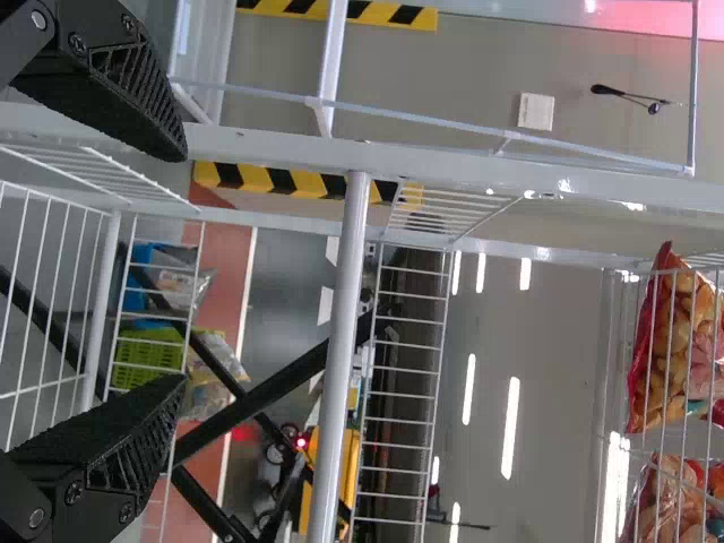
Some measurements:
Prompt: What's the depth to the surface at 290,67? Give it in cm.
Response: The depth is 155.3 cm.

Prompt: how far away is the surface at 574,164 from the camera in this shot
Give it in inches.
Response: That's 58.7 in.

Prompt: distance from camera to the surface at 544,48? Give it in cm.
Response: 153.8 cm or so.

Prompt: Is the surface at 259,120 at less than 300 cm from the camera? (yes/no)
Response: Yes

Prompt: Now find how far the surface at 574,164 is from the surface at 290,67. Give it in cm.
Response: Best guess: 103.3 cm.

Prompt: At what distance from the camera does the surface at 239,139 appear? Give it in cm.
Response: About 22.3 cm.

